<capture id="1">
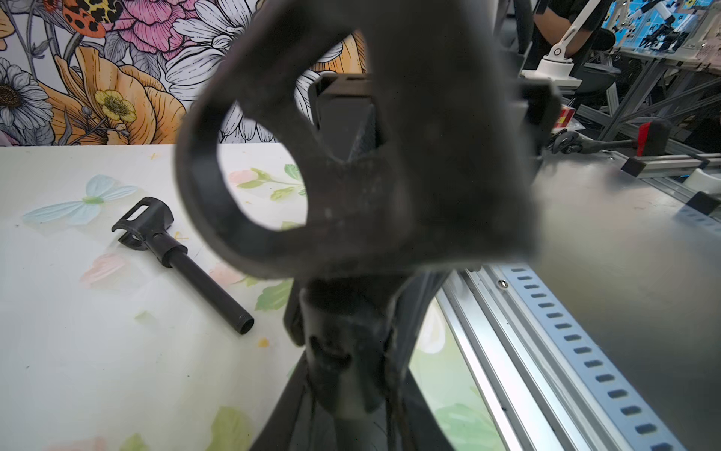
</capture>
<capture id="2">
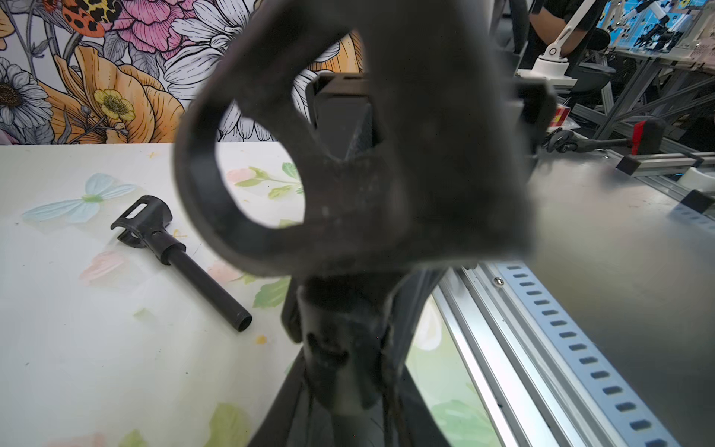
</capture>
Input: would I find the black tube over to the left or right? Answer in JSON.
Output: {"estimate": "left"}
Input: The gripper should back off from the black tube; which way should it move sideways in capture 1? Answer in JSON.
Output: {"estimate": "right"}
